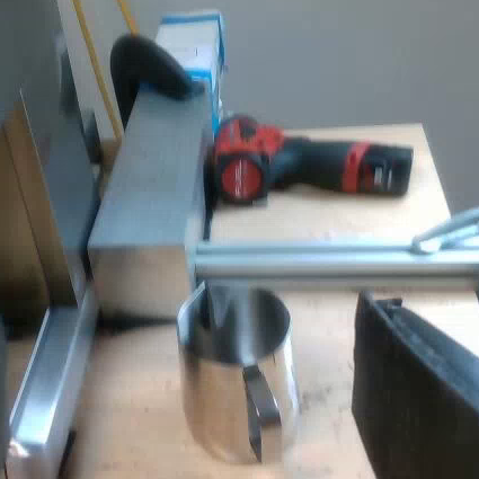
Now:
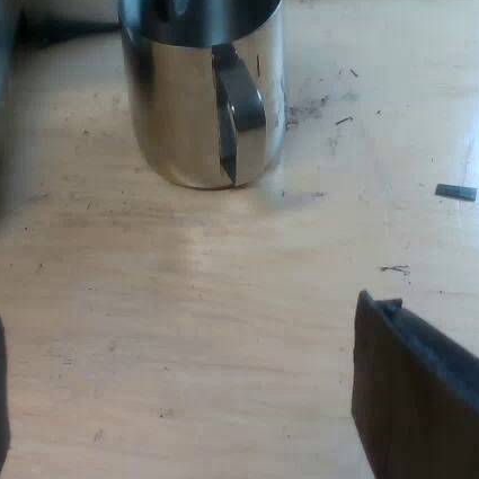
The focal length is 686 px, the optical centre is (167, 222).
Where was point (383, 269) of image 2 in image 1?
out of view
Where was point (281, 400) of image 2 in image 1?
out of view
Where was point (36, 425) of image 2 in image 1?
out of view
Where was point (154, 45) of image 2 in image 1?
[201, 360]
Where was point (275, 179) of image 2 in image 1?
[293, 454]
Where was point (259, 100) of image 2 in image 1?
[275, 407]
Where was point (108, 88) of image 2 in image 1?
[163, 372]
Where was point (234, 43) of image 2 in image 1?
[258, 363]
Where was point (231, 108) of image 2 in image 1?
[256, 411]
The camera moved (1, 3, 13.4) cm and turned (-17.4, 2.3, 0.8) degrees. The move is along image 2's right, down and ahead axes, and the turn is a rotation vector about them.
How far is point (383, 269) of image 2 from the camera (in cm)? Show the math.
In image 1: out of view, so can't triangulate
Depth by eye ≈ 31.0 cm
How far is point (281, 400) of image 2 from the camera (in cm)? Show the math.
In image 1: out of view, so can't triangulate
Depth by eye ≈ 27.9 cm
